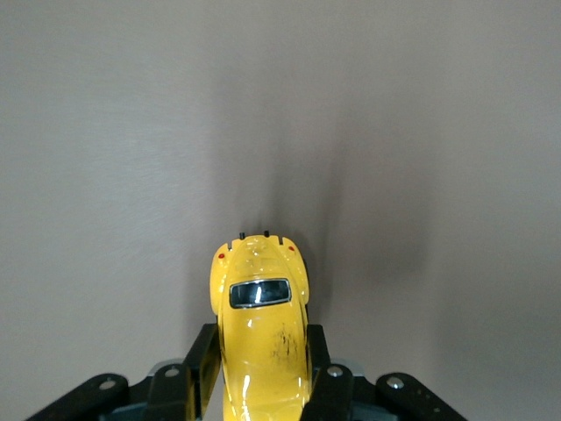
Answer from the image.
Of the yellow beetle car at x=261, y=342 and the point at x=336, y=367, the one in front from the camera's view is the point at x=336, y=367.
